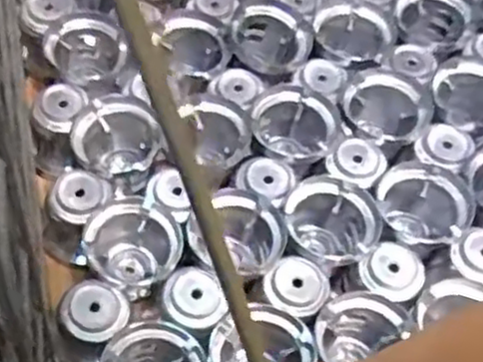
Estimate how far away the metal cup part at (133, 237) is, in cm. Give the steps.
Edges: (81, 243), (184, 243)
Real span ~ 10.3 cm
Span in pixels = 184 - 81 = 103 px
Focal length ~ 710 px
Distance = focal length * real span / span in pixels = 710 * 10.3 / 103 = 71.0 cm
